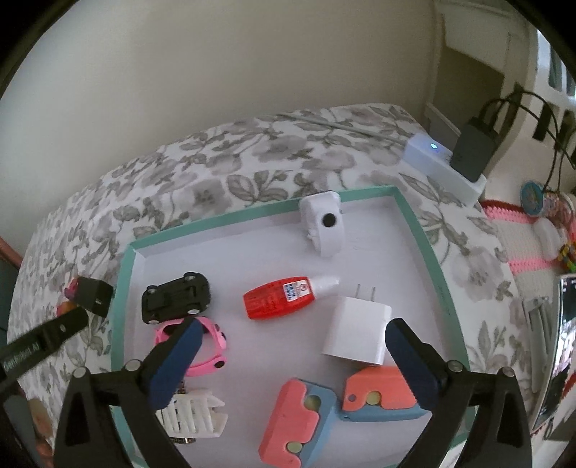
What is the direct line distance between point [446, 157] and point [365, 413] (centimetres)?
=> Roughly 27.9 cm
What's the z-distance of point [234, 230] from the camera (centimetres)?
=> Roughly 20.9 cm
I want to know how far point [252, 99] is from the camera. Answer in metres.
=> Roughly 0.346 m
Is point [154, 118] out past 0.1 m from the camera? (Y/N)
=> Y
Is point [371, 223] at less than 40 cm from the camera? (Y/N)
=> Y
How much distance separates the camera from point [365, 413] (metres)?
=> Roughly 0.111 m
